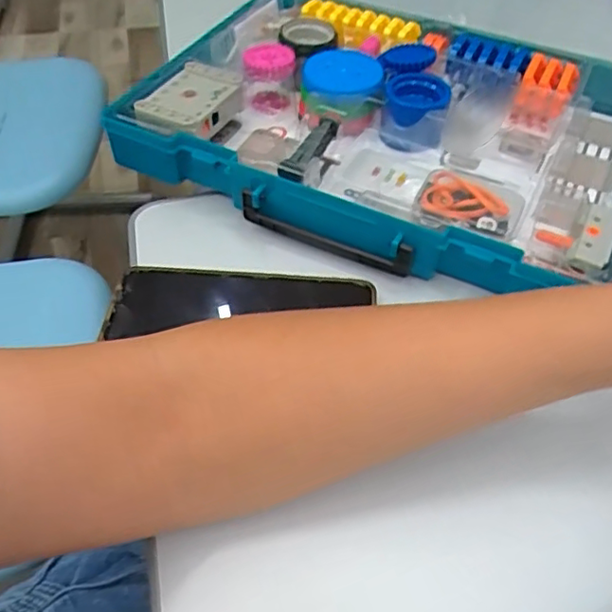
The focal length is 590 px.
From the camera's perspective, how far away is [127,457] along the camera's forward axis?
0.23 metres

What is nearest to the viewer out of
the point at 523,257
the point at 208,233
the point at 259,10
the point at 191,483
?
the point at 191,483

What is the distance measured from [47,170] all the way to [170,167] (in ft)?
2.31

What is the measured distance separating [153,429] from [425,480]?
14.0 centimetres

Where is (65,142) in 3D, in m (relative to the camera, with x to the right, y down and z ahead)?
(-0.396, -0.268, 0.993)

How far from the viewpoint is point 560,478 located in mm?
300

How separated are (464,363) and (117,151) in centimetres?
29.7

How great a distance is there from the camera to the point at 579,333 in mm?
254

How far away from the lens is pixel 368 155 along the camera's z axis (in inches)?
17.79

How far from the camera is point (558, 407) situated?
0.32m

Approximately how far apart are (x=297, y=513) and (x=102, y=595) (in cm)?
22.6

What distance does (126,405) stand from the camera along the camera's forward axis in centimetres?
23.4

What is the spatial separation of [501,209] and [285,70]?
0.20 metres

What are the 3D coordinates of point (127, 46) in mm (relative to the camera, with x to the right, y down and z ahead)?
(-504, -728, 1719)

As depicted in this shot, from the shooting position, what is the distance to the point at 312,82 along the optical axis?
44.5cm

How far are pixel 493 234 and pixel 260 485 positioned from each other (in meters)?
0.20

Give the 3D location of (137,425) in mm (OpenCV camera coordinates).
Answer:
(-67, 48, 233)

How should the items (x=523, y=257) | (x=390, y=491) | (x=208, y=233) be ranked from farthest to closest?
1. (x=208, y=233)
2. (x=523, y=257)
3. (x=390, y=491)

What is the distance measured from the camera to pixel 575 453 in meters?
0.31

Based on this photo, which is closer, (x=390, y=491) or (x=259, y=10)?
(x=390, y=491)

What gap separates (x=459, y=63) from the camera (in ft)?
1.52

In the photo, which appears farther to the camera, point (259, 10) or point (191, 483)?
point (259, 10)

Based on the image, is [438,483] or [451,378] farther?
[438,483]
